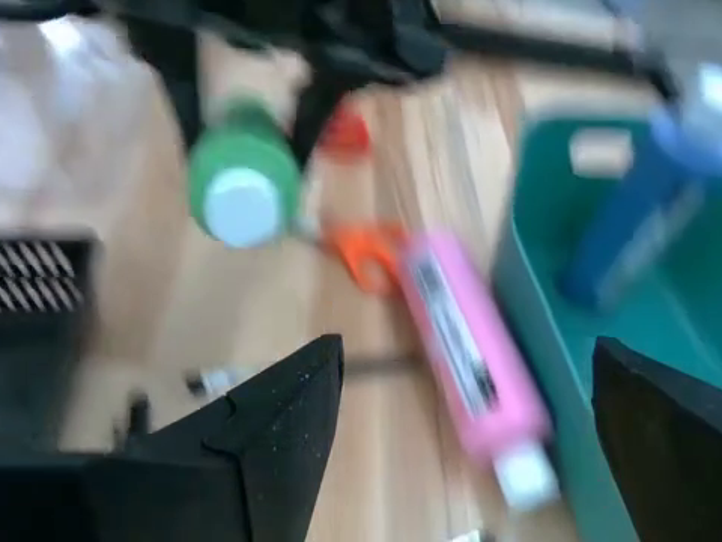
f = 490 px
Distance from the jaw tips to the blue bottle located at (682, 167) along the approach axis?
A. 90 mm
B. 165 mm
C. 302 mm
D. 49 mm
B
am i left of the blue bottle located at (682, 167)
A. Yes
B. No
A
